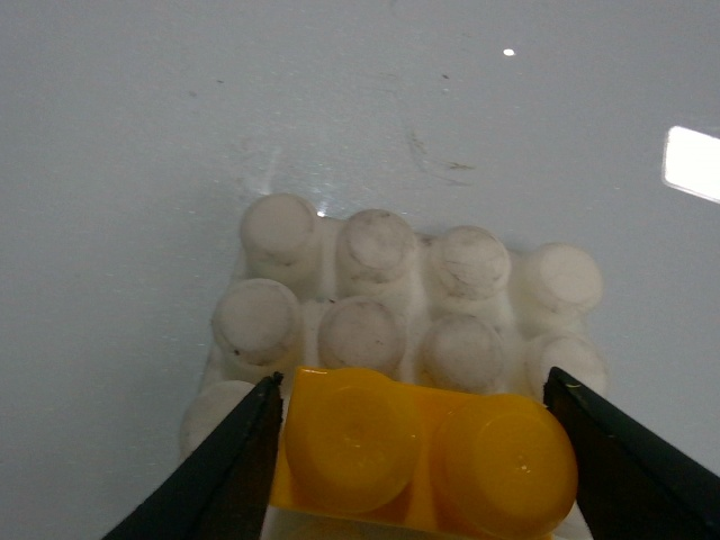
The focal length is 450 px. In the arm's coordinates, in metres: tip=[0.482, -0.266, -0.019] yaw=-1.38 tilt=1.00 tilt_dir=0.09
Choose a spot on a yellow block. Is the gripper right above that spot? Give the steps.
Yellow block: pixel (422, 450)
Spot straight below the gripper: (358, 413)
Error right in the image: about 0.003 m
Error up in the image: about -0.018 m
Image right, in the arm's axes = (cos(yaw), sin(yaw)) = (cos(-1.38), sin(-1.38)) = (0.190, -0.982)
Image up, in the arm's axes = (-sin(yaw), cos(yaw)) = (0.982, 0.190)
Move = error right * image right + error up * image up = 0.003 * (0.190, -0.982) + (-0.018) * (0.982, 0.190) = (-0.017, -0.006) m
New position = tip + move = (0.482, -0.266) + (-0.017, -0.006) = (0.465, -0.272) m
Length of the move = sqrt((-0.017)^2 + (-0.006)^2) = 0.018 m
Lined up (within 0.02 m)? 0.018 < 0.02, so yes
